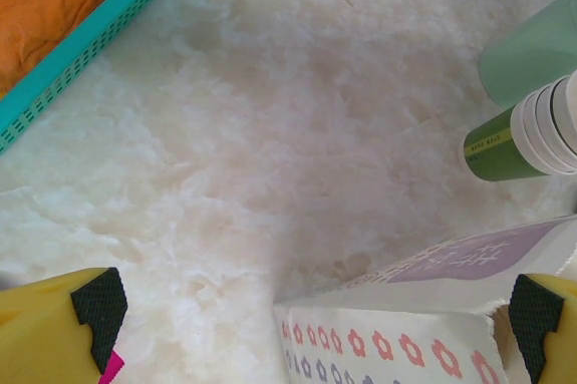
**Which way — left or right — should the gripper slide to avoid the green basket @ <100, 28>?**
right

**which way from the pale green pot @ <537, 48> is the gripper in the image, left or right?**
left

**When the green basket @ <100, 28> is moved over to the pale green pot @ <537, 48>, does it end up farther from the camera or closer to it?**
farther

